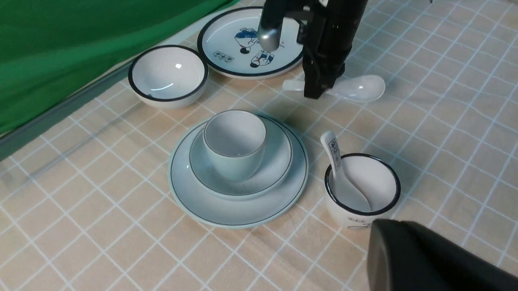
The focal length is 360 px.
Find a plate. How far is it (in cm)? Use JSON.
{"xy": [231, 51], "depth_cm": 63.0}
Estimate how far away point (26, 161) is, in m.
0.51
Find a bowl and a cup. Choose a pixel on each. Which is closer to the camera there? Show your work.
Bowl: at (168, 75), depth ≈ 56.1 cm
Cup: at (234, 131), depth ≈ 43.4 cm
Compare the depths: 43.4 < 56.1
Closer: cup
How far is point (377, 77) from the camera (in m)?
0.55
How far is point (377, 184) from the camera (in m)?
0.41
